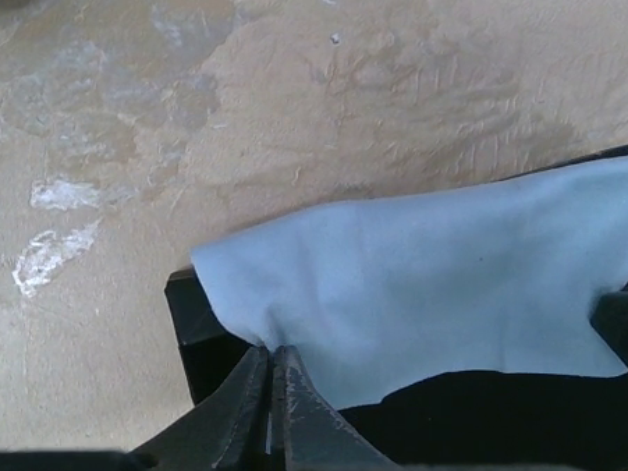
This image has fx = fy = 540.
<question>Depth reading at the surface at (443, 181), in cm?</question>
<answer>Roughly 19.5 centimetres.</answer>
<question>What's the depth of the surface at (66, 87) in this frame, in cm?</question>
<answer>Roughly 17.3 centimetres.</answer>
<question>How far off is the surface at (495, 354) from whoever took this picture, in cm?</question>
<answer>Roughly 16.9 centimetres.</answer>
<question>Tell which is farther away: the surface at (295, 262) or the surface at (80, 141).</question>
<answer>The surface at (80, 141).</answer>
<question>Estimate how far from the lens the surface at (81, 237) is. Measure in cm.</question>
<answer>Roughly 17.5 centimetres.</answer>
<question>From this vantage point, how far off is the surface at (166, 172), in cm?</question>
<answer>Roughly 17.9 centimetres.</answer>
